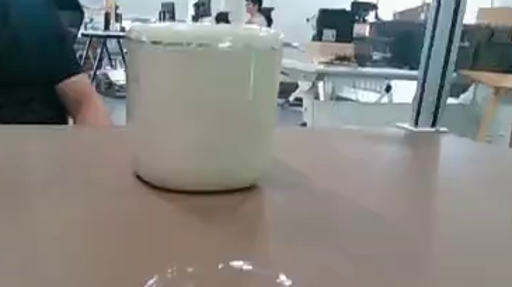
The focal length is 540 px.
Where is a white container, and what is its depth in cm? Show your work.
Location: (201, 79)
Opposite edges: (201, 191), (205, 26)
Size in pixels = √((205 − 201)² + (191 − 26)²) = 165 px
Actual size ≈ 13.5 cm
Distance from the camera = focal length × actual size ÷ size in pixels = 540 × 13.5 ÷ 165 = 44.2 cm
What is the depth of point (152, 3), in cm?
627.2
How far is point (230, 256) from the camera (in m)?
0.348
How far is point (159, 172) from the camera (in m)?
0.467
